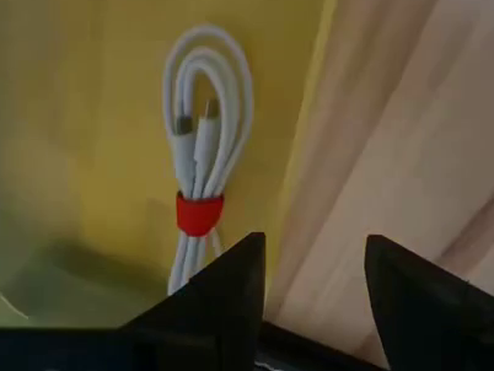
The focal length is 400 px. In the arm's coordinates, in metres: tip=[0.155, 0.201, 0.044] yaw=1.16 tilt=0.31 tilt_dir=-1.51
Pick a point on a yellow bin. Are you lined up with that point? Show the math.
Yellow bin: at (33, 175)
Spot straight below the gripper: (353, 166)
Offset right in the image: about -0.161 m
Offset up in the image: about -0.021 m
Image right, in the arm's axes = (cos(yaw), sin(yaw)) = (cos(1.16), sin(1.16)) = (0.399, 0.917)
Image up, in the arm's axes = (-sin(yaw), cos(yaw)) = (-0.917, 0.399)
Move = offset right * image right + offset up * image up = -0.161 * (0.399, 0.917) + (-0.021) * (-0.917, 0.399) = (-0.045, -0.156) m
Goal = tip + move = (0.155, 0.201) + (-0.045, -0.156) = (0.110, 0.045) m
Length of the move = sqrt((-0.045)^2 + (-0.156)^2) = 0.162 m
Lined up (within 0.02 m)? 0.162 >= 0.02, so no
